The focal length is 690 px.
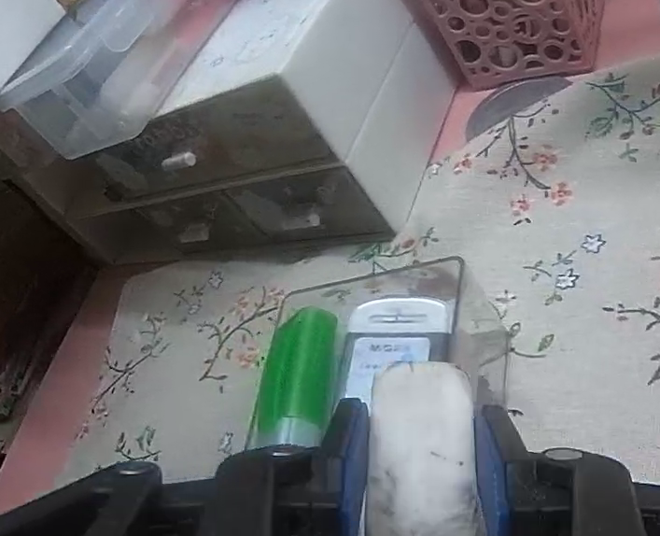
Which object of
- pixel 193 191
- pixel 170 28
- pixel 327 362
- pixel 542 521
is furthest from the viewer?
pixel 193 191

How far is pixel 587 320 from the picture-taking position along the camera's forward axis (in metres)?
0.228

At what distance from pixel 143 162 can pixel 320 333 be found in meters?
0.160

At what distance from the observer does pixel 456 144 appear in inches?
12.80

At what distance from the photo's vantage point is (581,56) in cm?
30.2

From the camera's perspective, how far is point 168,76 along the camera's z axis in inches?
11.75

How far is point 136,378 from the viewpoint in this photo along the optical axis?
1.122 feet

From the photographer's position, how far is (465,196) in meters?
0.284

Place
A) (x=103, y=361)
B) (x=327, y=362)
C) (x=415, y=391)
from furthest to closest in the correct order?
(x=103, y=361) → (x=327, y=362) → (x=415, y=391)

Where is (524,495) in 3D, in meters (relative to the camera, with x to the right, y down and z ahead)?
(0.027, 0.033, 0.093)

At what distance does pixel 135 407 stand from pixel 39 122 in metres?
0.143

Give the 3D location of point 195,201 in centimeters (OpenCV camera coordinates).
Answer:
(-6.7, -3.3, 34.0)

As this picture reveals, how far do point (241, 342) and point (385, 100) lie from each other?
12.7cm

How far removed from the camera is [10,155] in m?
0.337

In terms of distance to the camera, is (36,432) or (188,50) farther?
(36,432)

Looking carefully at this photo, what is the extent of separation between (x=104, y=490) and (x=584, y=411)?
0.167 metres

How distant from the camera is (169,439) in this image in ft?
0.999

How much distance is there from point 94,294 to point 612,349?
334mm

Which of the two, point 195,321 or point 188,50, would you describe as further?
point 195,321

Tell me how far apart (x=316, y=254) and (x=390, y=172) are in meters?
0.053

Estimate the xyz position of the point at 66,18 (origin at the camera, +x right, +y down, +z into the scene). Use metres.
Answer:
(-0.127, -0.116, 0.298)

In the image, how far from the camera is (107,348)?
377 millimetres

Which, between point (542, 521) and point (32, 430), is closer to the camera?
point (542, 521)
